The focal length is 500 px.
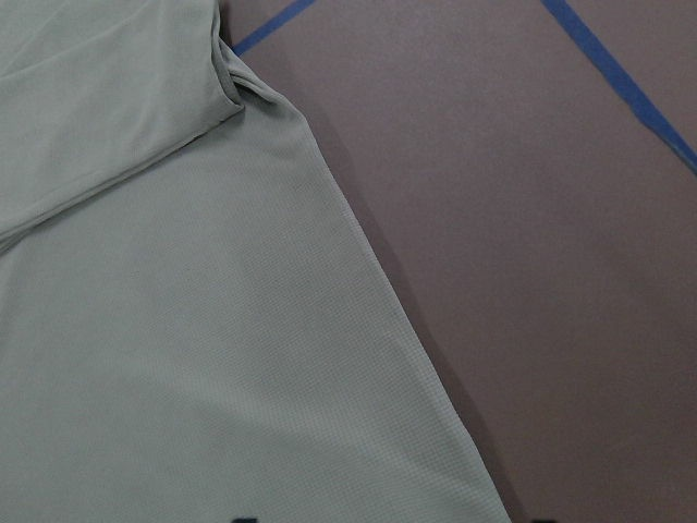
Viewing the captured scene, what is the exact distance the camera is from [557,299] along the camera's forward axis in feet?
0.81

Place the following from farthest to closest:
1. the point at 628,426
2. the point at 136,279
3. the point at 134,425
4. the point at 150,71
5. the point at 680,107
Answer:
the point at 150,71 → the point at 136,279 → the point at 134,425 → the point at 680,107 → the point at 628,426

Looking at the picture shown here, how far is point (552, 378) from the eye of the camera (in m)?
0.24

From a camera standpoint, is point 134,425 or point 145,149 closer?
point 134,425

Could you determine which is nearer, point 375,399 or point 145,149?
point 375,399

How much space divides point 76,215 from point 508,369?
309 mm

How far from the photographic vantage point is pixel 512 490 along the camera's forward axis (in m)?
0.23

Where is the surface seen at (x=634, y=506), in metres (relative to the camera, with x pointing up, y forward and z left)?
(-0.107, 0.219, -0.124)

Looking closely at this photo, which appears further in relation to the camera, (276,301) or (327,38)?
(327,38)

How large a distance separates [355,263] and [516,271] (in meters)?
0.09

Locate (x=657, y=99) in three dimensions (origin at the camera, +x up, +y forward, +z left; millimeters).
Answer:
(80, 251, -154)

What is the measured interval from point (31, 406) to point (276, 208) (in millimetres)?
215

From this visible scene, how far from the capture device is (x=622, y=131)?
25.3 centimetres

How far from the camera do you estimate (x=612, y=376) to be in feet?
0.76

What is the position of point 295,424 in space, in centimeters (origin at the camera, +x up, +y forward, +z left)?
(-9.0, 27.5, 3.0)

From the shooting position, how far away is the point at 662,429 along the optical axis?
8.72 inches

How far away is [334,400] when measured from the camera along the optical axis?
271mm

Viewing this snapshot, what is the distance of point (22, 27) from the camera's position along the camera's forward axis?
16.93 inches

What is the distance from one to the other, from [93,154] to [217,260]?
0.455 feet

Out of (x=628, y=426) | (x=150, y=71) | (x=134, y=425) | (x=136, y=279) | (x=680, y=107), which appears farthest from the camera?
(x=150, y=71)

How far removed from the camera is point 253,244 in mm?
309

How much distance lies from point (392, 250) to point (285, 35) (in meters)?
0.17

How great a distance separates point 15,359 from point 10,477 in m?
0.08
